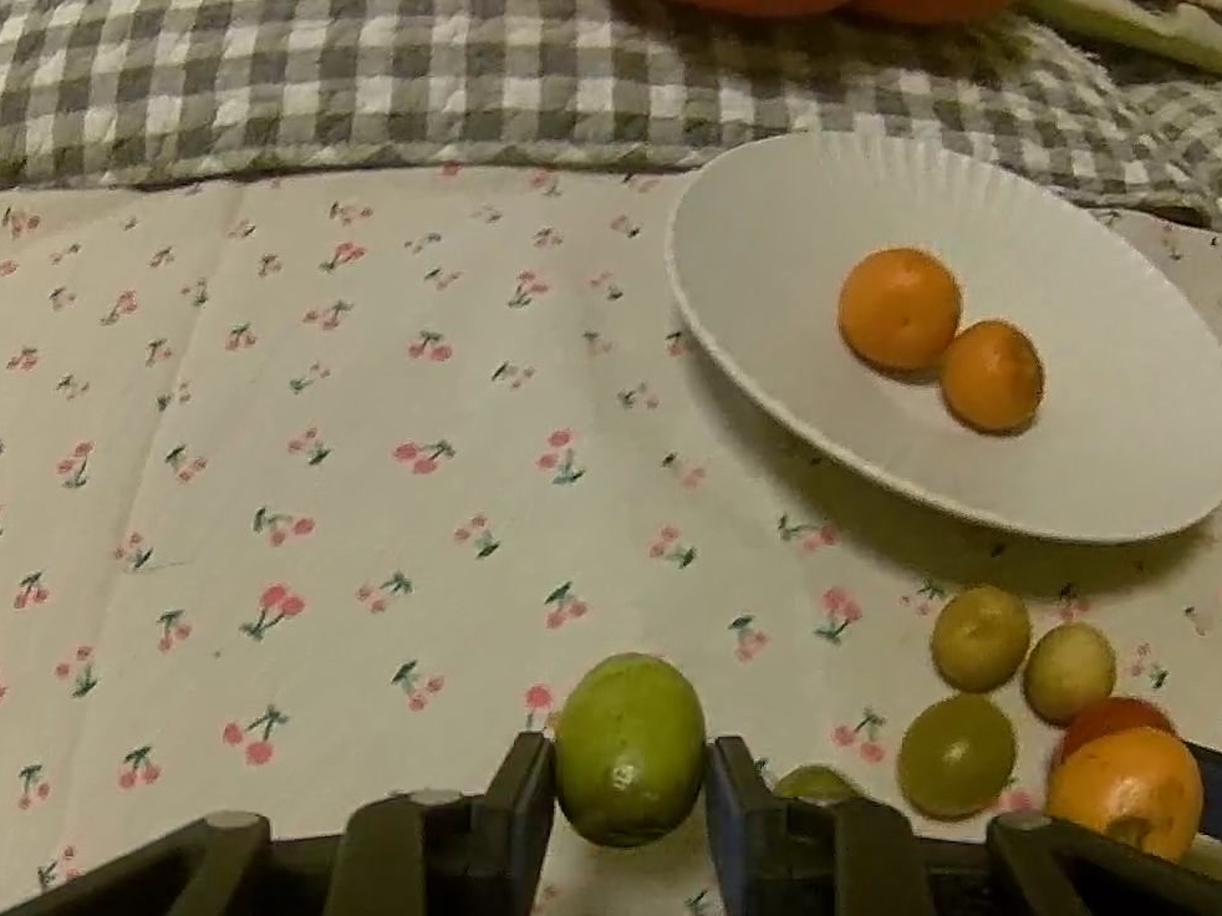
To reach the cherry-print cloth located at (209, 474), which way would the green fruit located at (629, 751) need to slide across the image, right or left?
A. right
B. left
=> B
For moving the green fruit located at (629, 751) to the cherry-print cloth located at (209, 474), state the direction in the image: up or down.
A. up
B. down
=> A
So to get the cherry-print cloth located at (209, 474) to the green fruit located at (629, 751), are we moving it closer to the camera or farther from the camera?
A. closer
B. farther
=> A
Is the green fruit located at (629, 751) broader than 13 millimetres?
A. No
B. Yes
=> B
